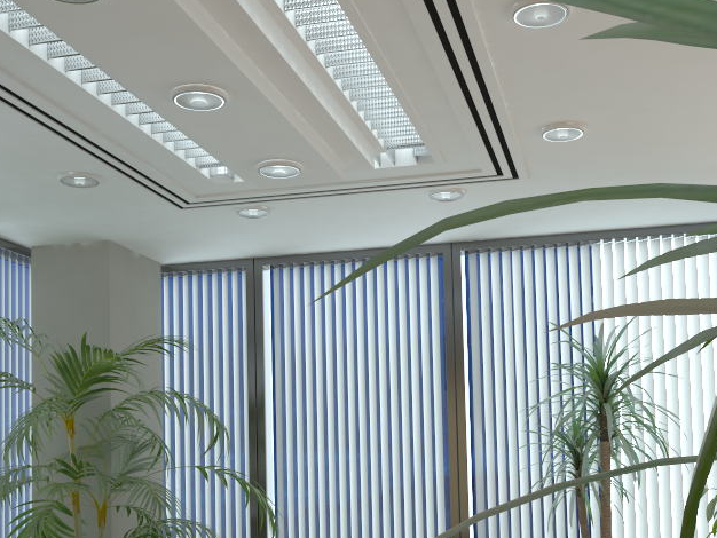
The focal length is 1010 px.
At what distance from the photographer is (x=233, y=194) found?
6.10m

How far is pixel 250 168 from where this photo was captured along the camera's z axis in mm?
5064

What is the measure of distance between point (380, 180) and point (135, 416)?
2693 millimetres

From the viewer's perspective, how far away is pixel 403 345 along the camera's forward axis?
746 cm

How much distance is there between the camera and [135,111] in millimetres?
4877

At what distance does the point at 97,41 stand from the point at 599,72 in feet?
6.82

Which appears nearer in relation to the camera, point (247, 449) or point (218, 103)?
point (218, 103)

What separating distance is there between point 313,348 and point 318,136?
307cm

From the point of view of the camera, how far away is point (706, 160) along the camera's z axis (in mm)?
5640

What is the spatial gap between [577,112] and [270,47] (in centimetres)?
168

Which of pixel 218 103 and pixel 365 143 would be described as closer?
pixel 218 103

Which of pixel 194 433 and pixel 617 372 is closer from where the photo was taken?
pixel 617 372

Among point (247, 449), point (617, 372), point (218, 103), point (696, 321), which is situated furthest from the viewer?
point (247, 449)

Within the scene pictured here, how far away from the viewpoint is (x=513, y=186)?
6053 millimetres

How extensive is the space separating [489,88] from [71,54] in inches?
68.8

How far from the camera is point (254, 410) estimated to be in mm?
7539

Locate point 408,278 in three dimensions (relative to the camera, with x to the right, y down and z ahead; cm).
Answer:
(37, 8, 760)

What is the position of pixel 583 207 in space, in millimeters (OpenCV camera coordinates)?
(1446, -389, 6546)

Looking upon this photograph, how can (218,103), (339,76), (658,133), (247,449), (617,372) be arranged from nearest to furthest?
1. (218,103)
2. (339,76)
3. (658,133)
4. (617,372)
5. (247,449)

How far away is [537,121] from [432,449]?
3062 millimetres

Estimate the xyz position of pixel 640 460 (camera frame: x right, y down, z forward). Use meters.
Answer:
(1.97, 1.32, 6.85)

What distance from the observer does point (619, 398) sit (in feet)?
23.0

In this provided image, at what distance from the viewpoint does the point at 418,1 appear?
12.4 feet
